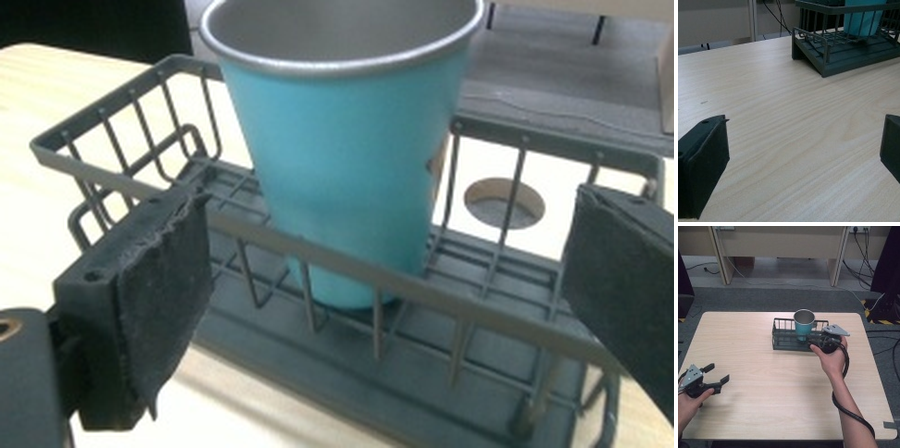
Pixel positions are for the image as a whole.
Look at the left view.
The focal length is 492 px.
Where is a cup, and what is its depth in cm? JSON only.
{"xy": [350, 132], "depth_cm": 13.1}
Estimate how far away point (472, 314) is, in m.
0.134
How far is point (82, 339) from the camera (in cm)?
6.5
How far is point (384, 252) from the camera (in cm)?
17.0
